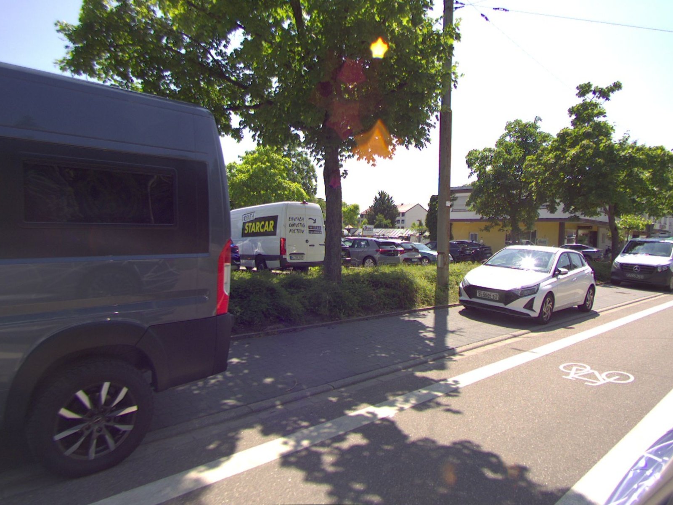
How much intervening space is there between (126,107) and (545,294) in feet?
25.7

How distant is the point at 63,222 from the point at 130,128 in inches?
29.5

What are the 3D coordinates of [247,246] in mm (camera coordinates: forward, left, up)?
(15972, 3419, 211)

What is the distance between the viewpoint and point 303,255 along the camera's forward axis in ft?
47.9

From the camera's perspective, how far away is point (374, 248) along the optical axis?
19.1 metres

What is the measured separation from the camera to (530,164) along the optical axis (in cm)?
2067

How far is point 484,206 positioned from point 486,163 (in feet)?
10.7

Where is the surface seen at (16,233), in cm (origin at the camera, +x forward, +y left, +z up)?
(230, 181, 10)

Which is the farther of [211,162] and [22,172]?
[211,162]

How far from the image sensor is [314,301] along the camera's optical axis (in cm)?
767

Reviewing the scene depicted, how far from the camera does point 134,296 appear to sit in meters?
2.78

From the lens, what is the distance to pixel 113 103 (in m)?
2.69

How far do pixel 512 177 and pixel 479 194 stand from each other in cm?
215

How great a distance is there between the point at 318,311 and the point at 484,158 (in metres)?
25.4

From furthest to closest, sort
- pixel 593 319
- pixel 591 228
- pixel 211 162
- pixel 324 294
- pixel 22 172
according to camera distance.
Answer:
pixel 591 228 > pixel 593 319 > pixel 324 294 > pixel 211 162 > pixel 22 172

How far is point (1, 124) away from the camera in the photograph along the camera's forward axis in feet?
7.42

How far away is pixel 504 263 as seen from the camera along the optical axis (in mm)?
9245

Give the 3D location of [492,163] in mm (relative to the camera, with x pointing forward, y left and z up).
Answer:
(29528, -10891, 6018)

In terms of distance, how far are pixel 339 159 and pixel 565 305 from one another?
562 centimetres

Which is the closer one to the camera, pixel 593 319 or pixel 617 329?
pixel 617 329

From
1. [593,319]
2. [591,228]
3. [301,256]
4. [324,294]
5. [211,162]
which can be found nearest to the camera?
[211,162]

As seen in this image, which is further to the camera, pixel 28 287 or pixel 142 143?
pixel 142 143

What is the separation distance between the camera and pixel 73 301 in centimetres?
254
